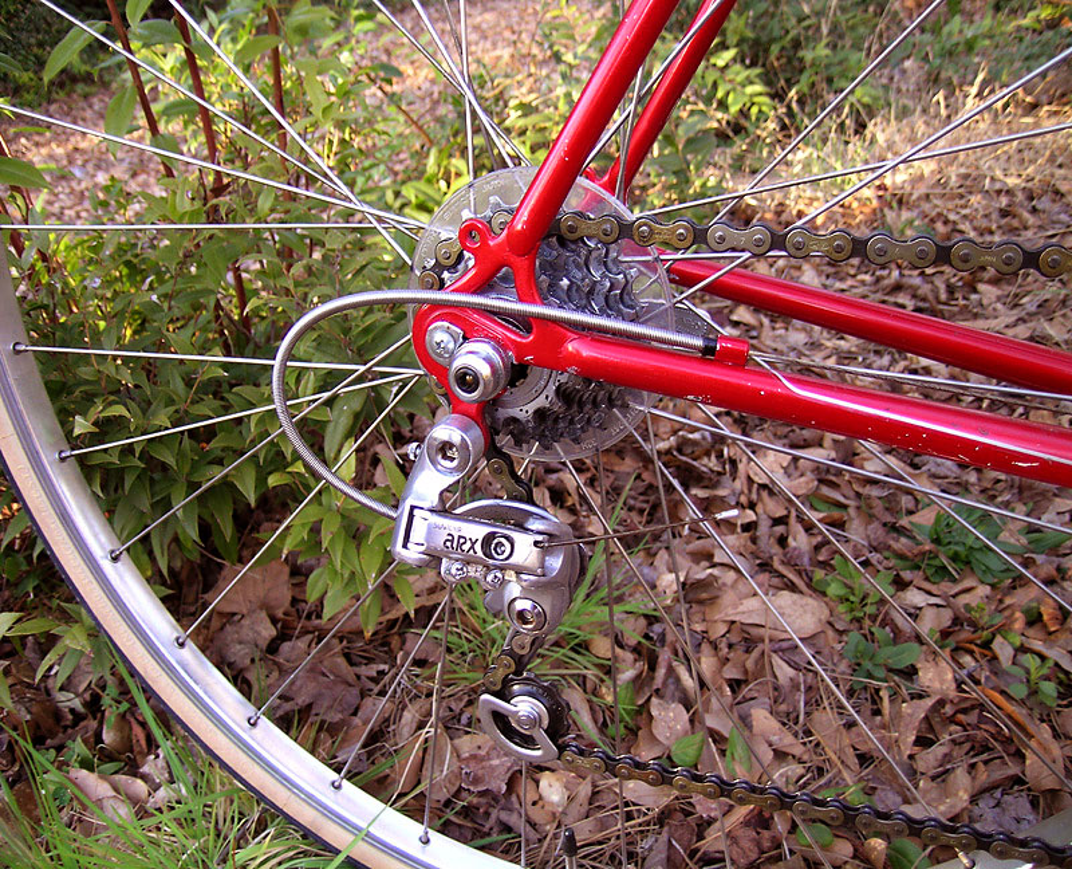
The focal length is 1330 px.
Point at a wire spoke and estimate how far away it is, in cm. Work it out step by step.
Position in the image: (219, 357)
Opposite edges: (14, 349), (420, 369)
Size in the image = √((420 − 14)² + (369 − 349)²) = 406 px
True size ≈ 18.6 cm
Depth = focal length × true size / size in the image = 1330 × 18.6 / 406 = 60.9 cm
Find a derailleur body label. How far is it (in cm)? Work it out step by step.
Position in the image: (475, 542)
Opposite edges: (409, 527), (543, 555)
Size in the image = √((543 − 409)² + (555 − 527)²) = 137 px
True size ≈ 5.2 cm
Depth = focal length × true size / size in the image = 1330 × 5.2 / 137 = 50.5 cm
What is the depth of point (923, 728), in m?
0.662
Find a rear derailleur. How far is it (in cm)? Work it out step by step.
Position in the image: (504, 573)
Opposite edges: (442, 420), (555, 758)
Size in the image = √((555 − 442)² + (758 − 420)²) = 356 px
True size ≈ 13.8 cm
Depth = focal length × true size / size in the image = 1330 × 13.8 / 356 = 51.6 cm
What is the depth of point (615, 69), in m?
0.473
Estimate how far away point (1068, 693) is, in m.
0.665
